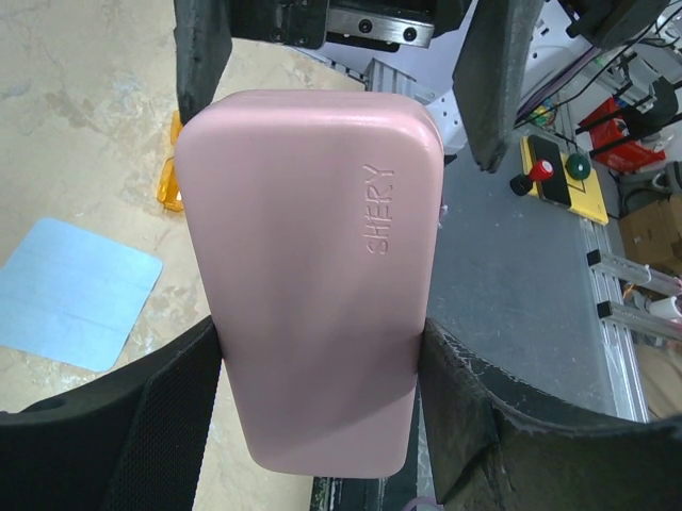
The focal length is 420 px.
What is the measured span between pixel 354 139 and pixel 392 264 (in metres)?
0.035

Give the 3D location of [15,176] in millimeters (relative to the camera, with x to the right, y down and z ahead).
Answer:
(-367, -92, 454)

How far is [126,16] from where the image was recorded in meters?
0.602

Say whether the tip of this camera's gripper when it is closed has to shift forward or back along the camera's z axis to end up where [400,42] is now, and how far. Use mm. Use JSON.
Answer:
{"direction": "forward", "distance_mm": 33}

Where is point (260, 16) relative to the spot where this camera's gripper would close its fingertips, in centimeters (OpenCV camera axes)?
(-2.7, -12.4, 2.0)

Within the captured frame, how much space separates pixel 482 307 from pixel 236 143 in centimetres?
62.5

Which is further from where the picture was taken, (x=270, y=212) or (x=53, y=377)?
(x=53, y=377)

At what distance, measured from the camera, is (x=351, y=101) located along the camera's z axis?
99 millimetres

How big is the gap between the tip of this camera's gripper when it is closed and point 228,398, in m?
0.357

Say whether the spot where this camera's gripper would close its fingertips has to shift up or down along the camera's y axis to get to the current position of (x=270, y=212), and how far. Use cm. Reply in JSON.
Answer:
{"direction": "up", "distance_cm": 3.6}

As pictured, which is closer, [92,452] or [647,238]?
[92,452]

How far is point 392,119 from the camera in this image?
3.61 inches

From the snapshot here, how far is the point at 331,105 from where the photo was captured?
94 mm

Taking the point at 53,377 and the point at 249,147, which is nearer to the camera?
the point at 249,147

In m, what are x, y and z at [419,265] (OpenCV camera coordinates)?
(0.019, 0.002, 0.110)

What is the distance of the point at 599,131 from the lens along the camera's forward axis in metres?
2.375

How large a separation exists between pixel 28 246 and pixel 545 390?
28.39 inches

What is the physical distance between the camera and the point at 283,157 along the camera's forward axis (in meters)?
0.096

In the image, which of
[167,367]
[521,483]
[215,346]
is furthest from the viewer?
[215,346]

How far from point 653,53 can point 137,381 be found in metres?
0.942

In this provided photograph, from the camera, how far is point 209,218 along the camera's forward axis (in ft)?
0.346

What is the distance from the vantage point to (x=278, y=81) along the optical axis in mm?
681

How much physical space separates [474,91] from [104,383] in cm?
13.8

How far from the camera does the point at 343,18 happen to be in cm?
17.5

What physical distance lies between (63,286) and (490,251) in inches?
24.54

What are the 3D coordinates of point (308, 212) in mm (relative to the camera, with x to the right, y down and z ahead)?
(-9, -12, 102)

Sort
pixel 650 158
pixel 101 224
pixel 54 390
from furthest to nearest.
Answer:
pixel 650 158 → pixel 101 224 → pixel 54 390
